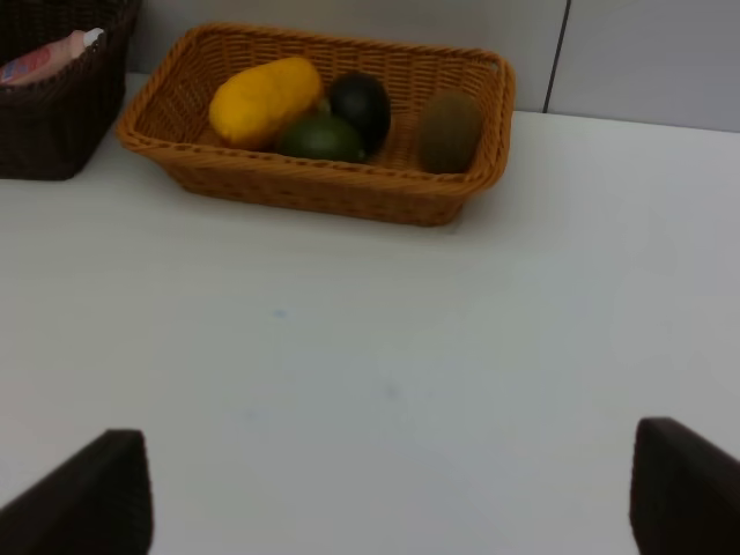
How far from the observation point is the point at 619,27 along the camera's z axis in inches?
23.94

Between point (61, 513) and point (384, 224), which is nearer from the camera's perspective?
point (61, 513)

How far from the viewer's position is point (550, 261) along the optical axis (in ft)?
1.735

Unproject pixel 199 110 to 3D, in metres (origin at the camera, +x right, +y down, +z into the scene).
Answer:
(-0.155, -0.157, 0.636)

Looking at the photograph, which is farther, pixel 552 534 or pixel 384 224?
pixel 384 224

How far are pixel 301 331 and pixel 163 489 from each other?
0.136 m

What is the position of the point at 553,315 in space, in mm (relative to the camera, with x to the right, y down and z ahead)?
(129, 22, 491)

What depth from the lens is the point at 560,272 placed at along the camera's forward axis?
52.1 cm

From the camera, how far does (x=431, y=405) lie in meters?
0.439

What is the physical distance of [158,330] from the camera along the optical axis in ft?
1.576

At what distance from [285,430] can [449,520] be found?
0.364 feet

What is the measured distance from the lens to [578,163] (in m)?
0.614

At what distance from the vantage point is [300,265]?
524mm

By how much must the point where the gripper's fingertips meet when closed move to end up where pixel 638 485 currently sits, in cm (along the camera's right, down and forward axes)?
(4.1, 0.4, 0.1)

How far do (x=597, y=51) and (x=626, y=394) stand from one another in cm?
33.4

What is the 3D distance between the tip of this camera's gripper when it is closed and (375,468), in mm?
300

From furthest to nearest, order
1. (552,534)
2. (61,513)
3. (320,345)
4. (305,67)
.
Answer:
(305,67) → (320,345) → (552,534) → (61,513)

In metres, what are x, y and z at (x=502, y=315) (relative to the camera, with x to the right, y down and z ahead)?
(0.093, 0.023, 0.491)

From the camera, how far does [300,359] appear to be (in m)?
0.464

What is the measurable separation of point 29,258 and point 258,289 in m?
0.177

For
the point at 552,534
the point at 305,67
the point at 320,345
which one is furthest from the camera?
the point at 305,67

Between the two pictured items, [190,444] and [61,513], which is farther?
[190,444]

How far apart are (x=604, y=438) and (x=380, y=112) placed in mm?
308

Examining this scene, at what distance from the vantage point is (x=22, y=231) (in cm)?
54.8

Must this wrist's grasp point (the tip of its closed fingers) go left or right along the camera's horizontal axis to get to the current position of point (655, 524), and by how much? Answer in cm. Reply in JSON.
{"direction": "right", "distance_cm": 4.4}

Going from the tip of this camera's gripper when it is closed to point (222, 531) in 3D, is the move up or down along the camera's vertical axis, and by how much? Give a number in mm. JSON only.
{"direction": "down", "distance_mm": 105}

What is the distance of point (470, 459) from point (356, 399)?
3.12 inches
